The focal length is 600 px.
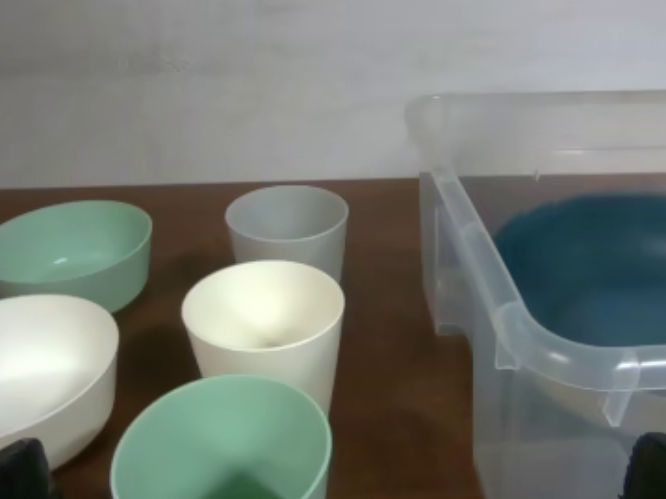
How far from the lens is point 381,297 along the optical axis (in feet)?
1.46

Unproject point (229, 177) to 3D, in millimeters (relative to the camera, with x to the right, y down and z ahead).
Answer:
(-107, -75, 627)

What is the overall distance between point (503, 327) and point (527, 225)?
0.23 metres

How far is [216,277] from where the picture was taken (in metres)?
0.32

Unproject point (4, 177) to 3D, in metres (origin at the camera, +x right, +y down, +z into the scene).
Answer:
(-0.338, -0.074, 0.626)

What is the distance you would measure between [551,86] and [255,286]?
15.82 inches

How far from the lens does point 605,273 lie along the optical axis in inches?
15.94

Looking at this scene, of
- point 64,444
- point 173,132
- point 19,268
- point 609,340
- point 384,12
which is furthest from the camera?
point 173,132

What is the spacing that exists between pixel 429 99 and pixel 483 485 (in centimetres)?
23.7

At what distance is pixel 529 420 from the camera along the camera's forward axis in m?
0.21

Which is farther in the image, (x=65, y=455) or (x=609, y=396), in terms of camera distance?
(x=65, y=455)

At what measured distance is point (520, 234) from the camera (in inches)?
15.54

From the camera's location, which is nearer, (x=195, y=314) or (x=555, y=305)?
(x=195, y=314)

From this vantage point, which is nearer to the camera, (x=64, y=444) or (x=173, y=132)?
(x=64, y=444)

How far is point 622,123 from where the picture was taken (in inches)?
15.77

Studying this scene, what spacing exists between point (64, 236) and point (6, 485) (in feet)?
1.43

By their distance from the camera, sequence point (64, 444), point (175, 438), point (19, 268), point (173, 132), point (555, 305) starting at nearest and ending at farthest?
point (175, 438) < point (64, 444) < point (555, 305) < point (19, 268) < point (173, 132)

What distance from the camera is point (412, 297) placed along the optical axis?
0.44 meters

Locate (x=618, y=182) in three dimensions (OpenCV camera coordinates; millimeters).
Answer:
(204, -48, 424)

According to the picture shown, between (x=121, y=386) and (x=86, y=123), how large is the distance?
0.33 m

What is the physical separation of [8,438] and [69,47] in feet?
1.35

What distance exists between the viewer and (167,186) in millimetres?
629

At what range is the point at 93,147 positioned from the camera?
0.61 metres
